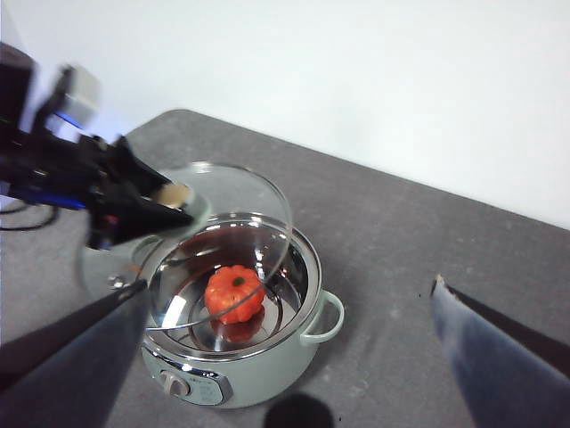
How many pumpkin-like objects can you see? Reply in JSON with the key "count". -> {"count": 1}
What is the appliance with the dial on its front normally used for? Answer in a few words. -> Cooking food
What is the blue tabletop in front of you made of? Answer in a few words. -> The tabletop is dark grey, not blue; its material isn't clear.
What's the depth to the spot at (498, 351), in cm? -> 9.6
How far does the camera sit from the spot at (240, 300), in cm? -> 52.9
